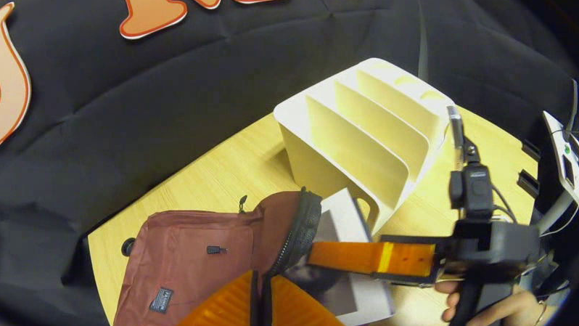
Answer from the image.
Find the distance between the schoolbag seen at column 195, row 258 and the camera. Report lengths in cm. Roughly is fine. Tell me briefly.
Around 31 cm.
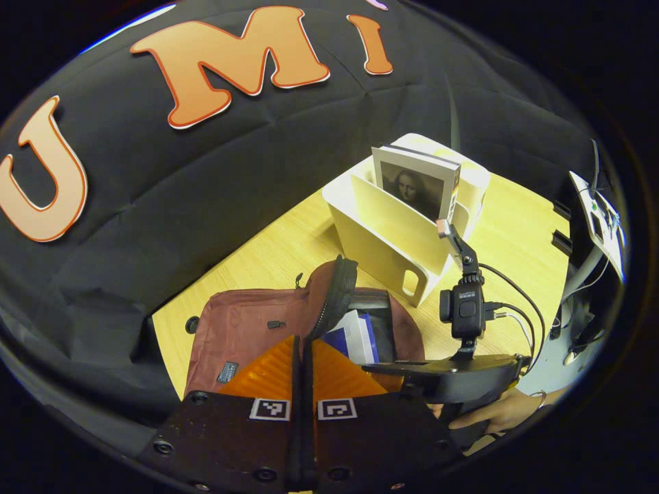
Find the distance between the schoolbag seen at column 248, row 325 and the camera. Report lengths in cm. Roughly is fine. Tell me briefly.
Around 33 cm.
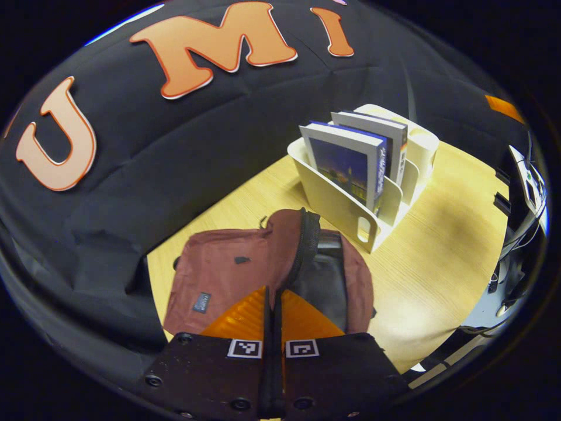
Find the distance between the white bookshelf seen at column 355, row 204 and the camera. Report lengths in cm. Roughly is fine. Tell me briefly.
Around 29 cm.
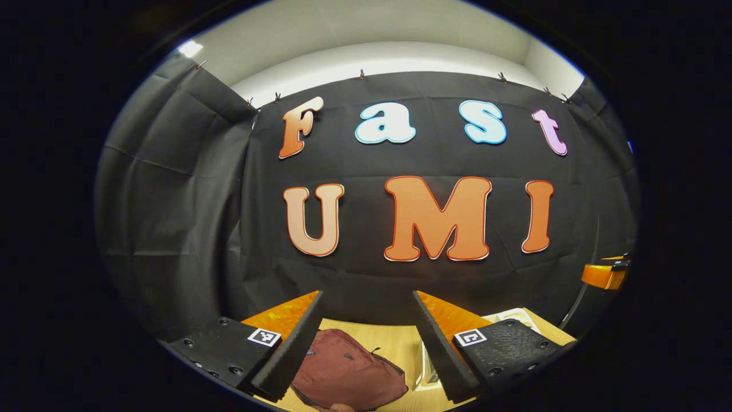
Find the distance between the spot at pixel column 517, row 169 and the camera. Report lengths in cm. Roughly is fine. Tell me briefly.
Around 45 cm.
